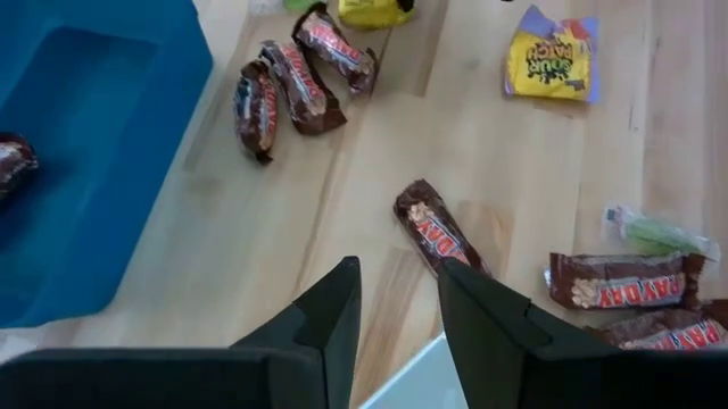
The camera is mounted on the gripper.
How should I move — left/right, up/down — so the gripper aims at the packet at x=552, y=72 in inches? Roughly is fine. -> Lining the jaws up with the packet at x=552, y=72 requires a translation of 5 in right and 2 in up.
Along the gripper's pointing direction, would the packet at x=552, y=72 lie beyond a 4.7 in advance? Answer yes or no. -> yes
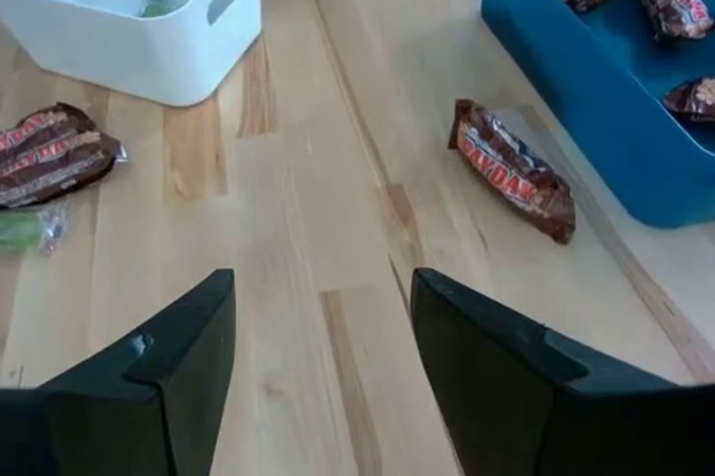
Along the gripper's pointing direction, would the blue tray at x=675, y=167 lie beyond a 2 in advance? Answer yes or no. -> yes
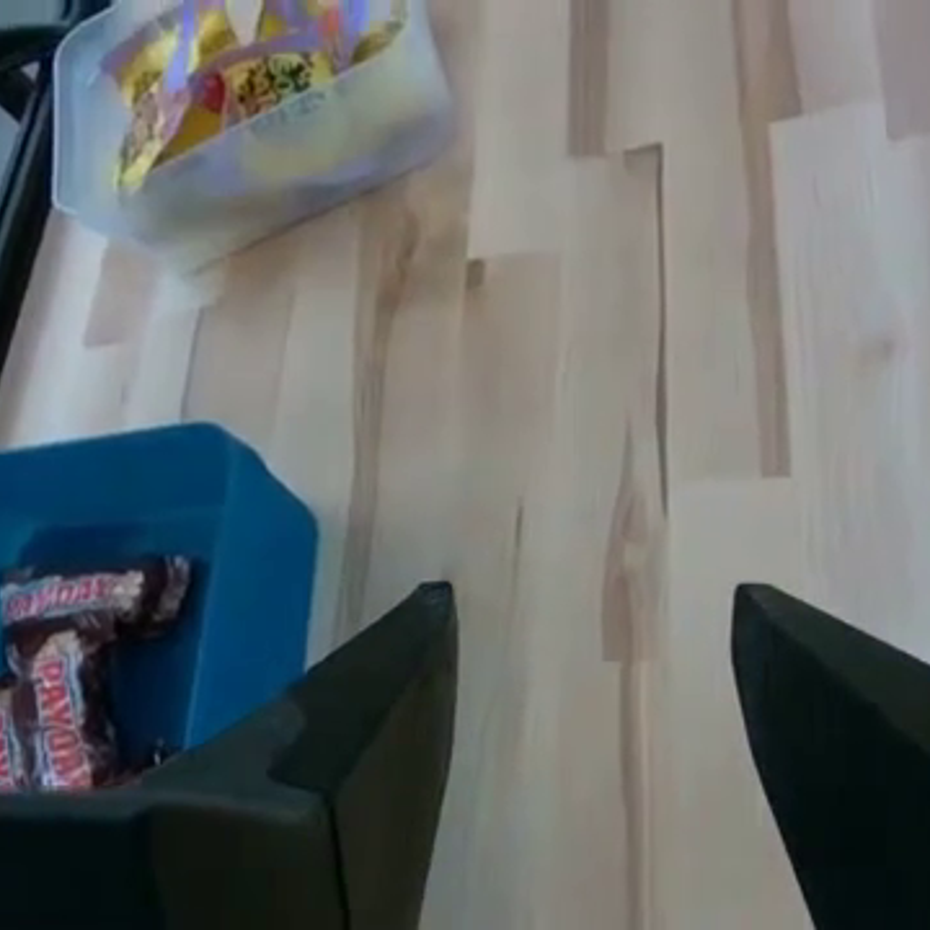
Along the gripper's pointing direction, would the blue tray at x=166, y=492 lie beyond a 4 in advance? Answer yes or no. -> yes
